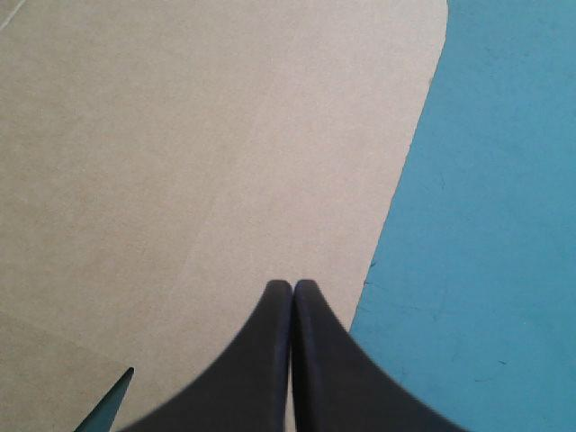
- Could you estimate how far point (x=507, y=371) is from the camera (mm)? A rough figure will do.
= 247
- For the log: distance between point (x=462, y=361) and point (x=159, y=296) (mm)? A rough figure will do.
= 171
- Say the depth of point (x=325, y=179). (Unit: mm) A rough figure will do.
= 278
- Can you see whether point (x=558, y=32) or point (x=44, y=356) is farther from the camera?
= point (x=558, y=32)
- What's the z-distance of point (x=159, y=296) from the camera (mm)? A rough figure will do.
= 248
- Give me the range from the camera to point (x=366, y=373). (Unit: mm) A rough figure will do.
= 76
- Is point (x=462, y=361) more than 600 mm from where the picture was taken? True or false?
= false
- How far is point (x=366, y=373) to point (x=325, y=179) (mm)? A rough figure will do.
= 206
